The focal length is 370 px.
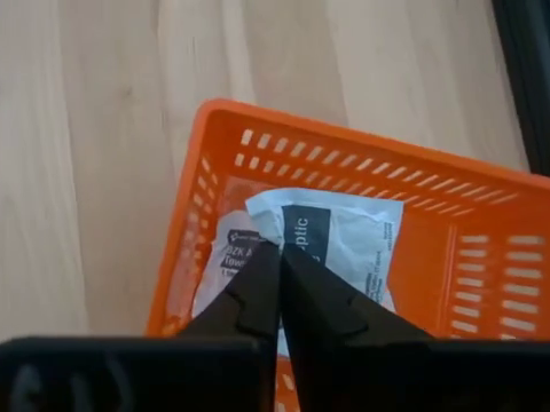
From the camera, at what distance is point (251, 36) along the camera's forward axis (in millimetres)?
198

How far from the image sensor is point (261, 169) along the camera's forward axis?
175 millimetres

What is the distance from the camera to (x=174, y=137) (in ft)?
0.60

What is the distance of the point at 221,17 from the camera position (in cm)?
19.6

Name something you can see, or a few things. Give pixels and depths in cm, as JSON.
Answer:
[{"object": "orange bin", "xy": [217, 172], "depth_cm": 16.5}]

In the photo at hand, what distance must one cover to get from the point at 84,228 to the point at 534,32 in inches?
10.35

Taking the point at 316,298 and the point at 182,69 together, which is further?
the point at 182,69

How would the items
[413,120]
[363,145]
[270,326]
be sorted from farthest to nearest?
[413,120], [363,145], [270,326]

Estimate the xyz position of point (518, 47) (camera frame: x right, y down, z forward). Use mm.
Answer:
(137, -90, 224)

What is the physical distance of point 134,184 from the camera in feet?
0.58

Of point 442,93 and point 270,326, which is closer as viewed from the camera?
point 270,326

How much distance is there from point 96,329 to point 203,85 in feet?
0.43

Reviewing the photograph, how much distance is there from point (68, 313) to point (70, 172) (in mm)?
66

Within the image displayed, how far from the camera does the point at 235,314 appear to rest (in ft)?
0.22

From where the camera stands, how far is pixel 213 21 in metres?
0.20

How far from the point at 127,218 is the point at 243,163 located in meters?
0.06

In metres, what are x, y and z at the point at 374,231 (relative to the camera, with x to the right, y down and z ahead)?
(0.030, 0.008, 0.118)

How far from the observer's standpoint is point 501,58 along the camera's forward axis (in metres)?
0.23
